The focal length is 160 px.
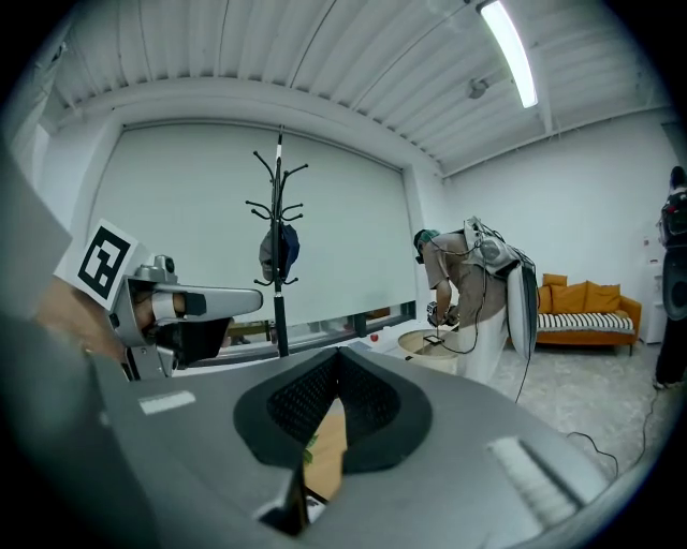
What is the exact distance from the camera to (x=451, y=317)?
3.743 feet

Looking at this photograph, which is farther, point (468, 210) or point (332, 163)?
point (468, 210)

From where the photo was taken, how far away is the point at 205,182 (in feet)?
3.43

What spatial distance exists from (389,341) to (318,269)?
3.389 ft

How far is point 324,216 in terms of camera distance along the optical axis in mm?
1575

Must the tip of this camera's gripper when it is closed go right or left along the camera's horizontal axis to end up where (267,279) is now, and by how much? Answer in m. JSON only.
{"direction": "left", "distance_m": 0.409}

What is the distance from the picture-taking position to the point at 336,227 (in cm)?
162.7

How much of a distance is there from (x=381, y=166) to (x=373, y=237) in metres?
1.17

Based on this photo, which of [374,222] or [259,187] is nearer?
[259,187]

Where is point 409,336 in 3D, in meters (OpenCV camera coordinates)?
(0.687, 0.626, 1.472)

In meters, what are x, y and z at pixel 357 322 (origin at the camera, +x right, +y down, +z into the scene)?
(0.203, 0.556, 1.775)

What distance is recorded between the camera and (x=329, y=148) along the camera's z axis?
5.434 feet

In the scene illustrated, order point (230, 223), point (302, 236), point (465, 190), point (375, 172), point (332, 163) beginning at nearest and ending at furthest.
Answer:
point (230, 223) → point (302, 236) → point (332, 163) → point (375, 172) → point (465, 190)

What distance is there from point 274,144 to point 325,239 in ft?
3.80

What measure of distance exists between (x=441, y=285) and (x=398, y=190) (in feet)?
6.19

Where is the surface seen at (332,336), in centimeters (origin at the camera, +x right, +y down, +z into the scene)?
(-8.3, 67.9, 167.1)

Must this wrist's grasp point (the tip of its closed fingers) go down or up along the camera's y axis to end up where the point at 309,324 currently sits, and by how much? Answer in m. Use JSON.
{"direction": "down", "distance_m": 0.476}

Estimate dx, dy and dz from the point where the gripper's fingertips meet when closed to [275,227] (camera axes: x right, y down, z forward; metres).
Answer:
(-0.336, -0.293, 0.706)

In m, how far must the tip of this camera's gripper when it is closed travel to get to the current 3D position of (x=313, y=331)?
1.65

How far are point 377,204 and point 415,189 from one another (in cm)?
75.6

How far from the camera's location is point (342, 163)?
68.24 inches

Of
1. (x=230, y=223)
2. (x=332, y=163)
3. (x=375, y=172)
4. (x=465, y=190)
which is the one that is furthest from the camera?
(x=465, y=190)

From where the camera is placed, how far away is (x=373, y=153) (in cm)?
194.1

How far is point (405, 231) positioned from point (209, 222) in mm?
2265

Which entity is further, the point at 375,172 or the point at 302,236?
the point at 375,172

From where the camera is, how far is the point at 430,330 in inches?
59.23

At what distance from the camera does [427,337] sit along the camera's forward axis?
138.7 centimetres
